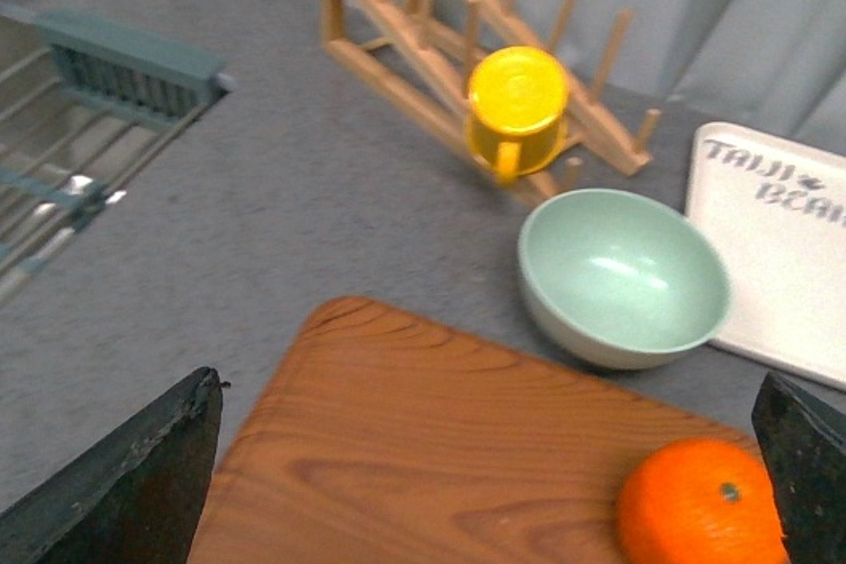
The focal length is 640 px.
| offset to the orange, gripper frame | 114 mm right, 168 mm down and 112 mm forward |
